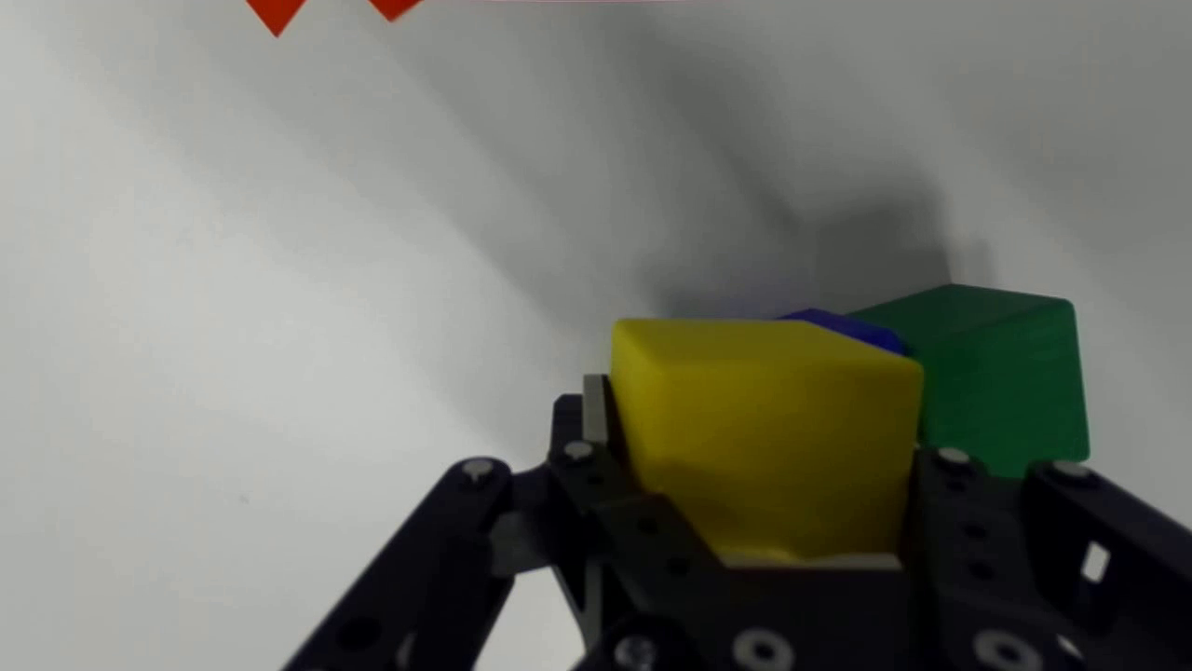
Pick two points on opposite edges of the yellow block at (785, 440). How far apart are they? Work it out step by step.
Real span ≈ 5.4 cm
Edges: (626, 439), (915, 442)
Span in the image = √((915 - 626)² + (442 - 439)²) = 289 px
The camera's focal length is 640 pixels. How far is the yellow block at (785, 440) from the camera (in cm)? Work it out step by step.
Distance = focal length · real span / span in the image = 640 · 5.4 / 289 = 12.0 cm
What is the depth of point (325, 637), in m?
0.080
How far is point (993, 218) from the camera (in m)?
0.224
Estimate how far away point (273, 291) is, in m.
0.197
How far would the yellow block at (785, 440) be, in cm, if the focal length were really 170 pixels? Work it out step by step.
Distance = focal length · real span / span in the image = 170 · 5.4 / 289 = 3.2 cm
